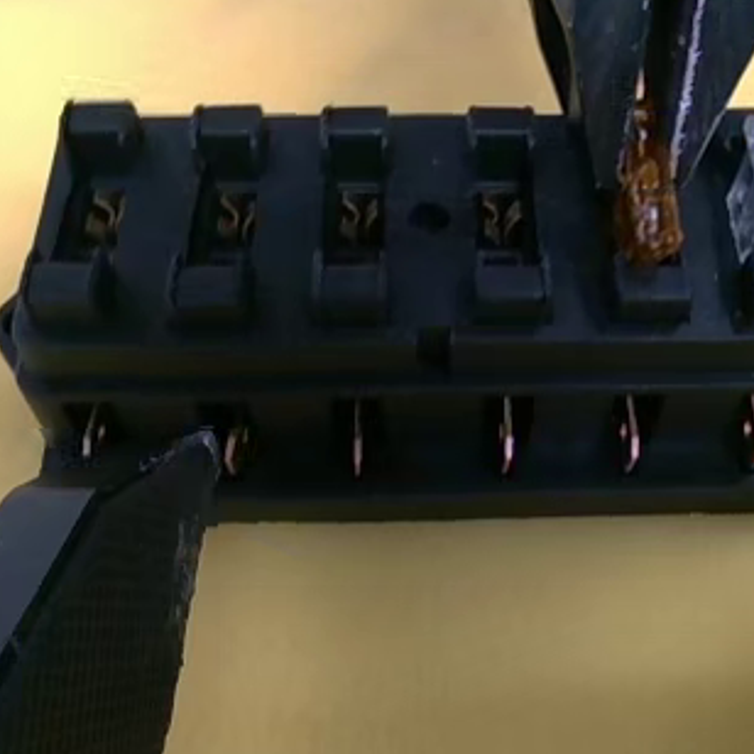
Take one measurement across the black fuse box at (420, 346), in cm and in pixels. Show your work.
True span ≈ 5.2 cm
Endpoints: (418, 517), (423, 116)
Apparent span = sqrt((423 - 418)^2 + (517 - 116)^2) = 401 px
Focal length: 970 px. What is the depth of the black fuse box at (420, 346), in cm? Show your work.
Distance = focal length * true span / apparent span = 970 * 5.2 / 401 = 12.6 cm
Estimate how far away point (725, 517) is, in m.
0.13
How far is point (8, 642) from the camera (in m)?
0.06
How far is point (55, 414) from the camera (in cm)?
11.7
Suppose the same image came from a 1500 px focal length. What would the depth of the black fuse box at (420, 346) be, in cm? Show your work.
Distance = focal length * true span / apparent span = 1500 * 5.2 / 401 = 19.5 cm
